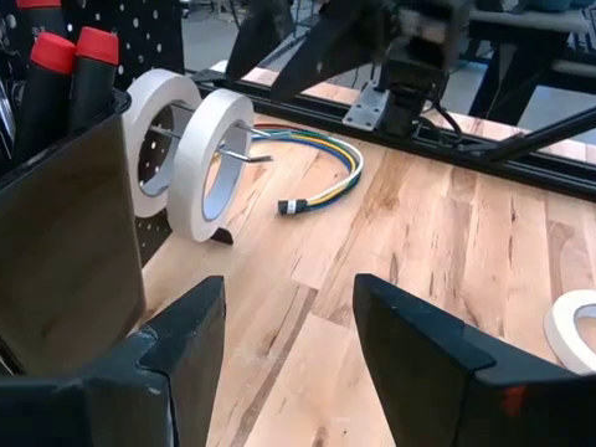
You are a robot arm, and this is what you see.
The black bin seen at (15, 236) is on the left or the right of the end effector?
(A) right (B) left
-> (B) left
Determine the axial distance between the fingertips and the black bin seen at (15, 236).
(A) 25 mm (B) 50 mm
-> (A) 25 mm
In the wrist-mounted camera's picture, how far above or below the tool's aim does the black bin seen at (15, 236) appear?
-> up 8 mm
